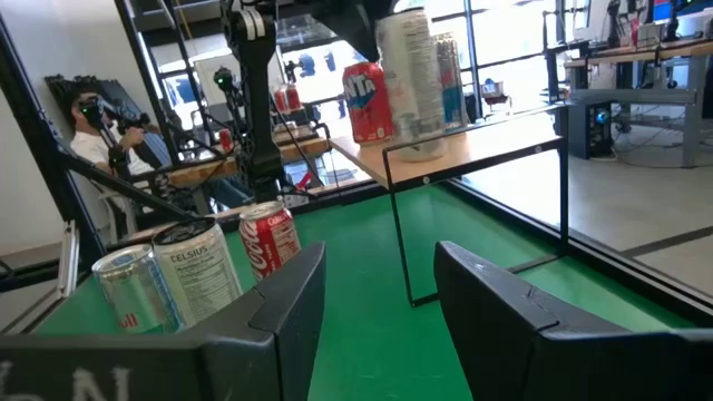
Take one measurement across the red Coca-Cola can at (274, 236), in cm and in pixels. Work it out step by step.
True size: about 6.5 cm
Edge pixels: (244, 247), (295, 230)
Size in pixels = sqrt((295 - 244)^2 + (247 - 230)^2) = 54 px
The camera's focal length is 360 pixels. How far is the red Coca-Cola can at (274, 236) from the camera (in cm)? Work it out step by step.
Distance from the camera = focal length * true size / size in pixels = 360 * 6.5 / 54 = 43.3 cm
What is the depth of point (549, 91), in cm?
369.4
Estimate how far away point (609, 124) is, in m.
3.13
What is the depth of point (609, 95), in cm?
311.4
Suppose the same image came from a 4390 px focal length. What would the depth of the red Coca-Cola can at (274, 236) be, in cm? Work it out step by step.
Distance from the camera = focal length * true size / size in pixels = 4390 * 6.5 / 54 = 528.4 cm
